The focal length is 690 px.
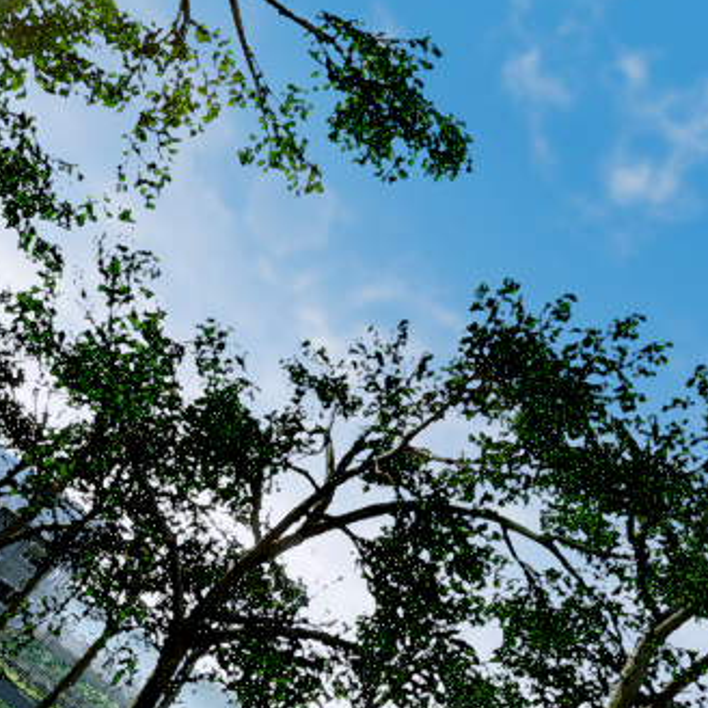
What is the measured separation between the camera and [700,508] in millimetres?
26590

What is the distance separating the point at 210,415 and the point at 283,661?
15.9 ft

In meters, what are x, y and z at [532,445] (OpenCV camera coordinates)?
(7.86, 3.84, 30.67)

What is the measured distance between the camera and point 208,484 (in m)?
15.5

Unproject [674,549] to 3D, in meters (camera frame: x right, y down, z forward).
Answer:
(5.94, 3.52, 13.01)

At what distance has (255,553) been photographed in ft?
47.8

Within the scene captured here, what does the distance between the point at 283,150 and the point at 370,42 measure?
13.1ft

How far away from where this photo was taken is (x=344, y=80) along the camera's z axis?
20.4 m

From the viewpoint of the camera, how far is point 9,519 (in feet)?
175

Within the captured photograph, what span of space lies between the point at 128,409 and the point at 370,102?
1291 centimetres

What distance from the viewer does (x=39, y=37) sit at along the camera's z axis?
12158 mm

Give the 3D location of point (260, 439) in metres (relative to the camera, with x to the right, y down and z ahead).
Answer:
(-2.07, 1.80, 15.59)

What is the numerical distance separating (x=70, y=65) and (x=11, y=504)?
4803 centimetres

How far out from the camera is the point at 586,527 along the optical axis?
27.5 metres

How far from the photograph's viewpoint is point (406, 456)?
699 inches

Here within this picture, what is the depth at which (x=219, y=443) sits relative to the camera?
15668 mm
